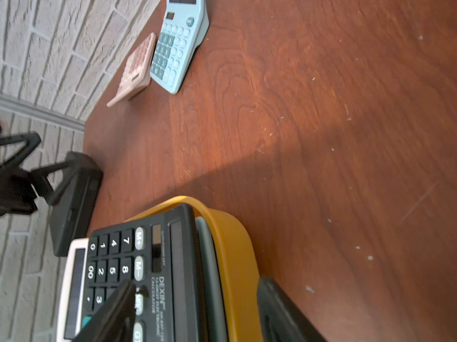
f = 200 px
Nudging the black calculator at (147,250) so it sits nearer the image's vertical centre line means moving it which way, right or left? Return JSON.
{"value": "right"}
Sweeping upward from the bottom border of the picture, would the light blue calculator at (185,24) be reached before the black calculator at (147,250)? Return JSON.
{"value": "no"}
